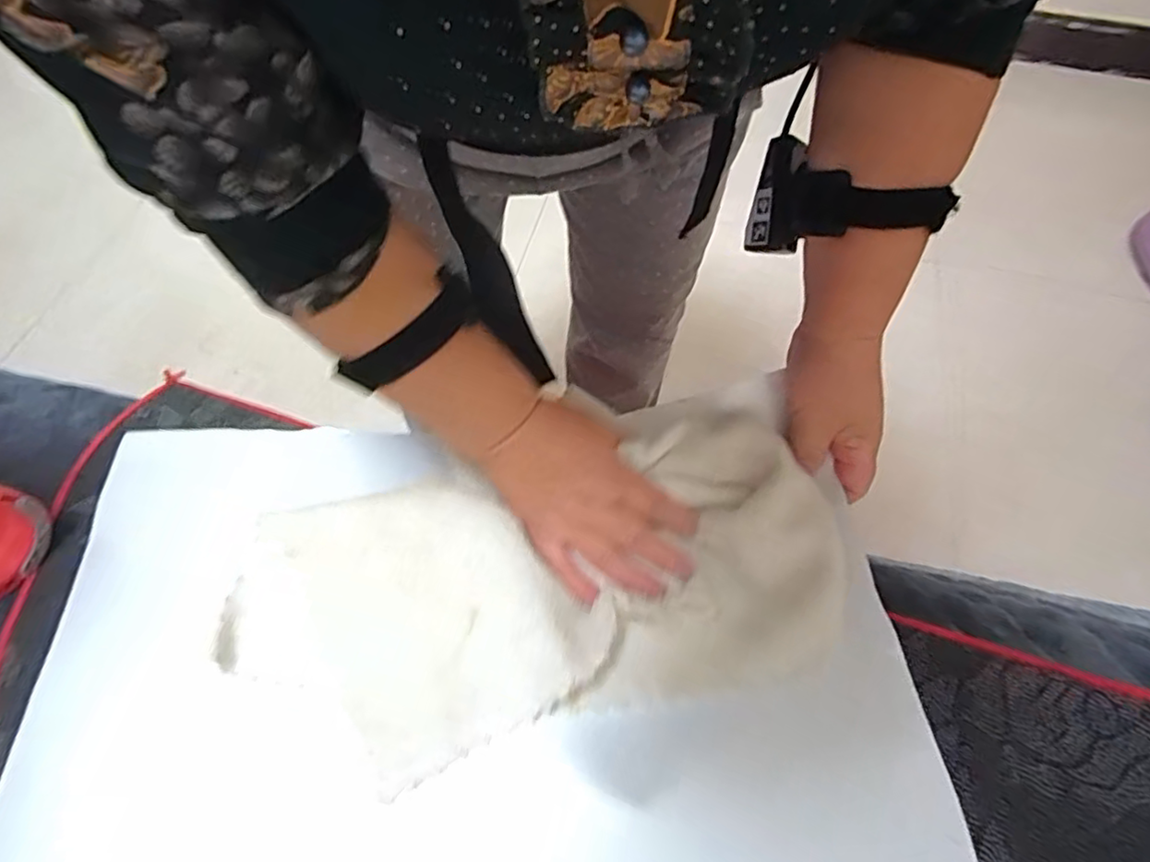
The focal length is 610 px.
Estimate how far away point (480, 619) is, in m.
0.333
